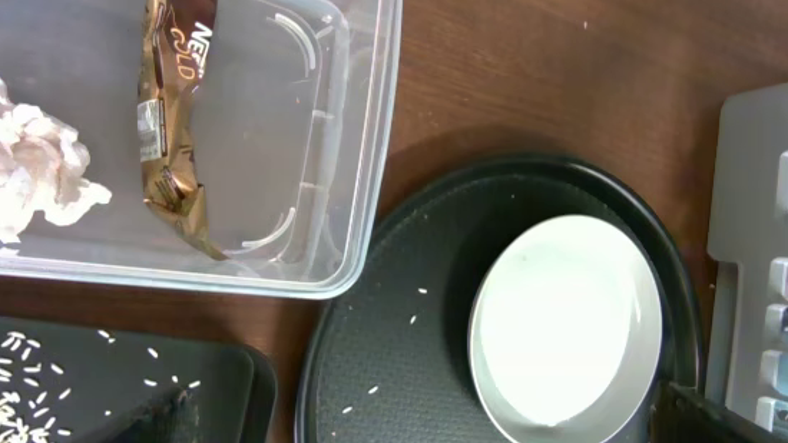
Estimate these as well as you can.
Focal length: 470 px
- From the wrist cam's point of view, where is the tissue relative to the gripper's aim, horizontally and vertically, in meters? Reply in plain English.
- 0.181 m to the left and 0.018 m up should do it.
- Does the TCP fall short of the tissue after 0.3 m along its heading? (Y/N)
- N
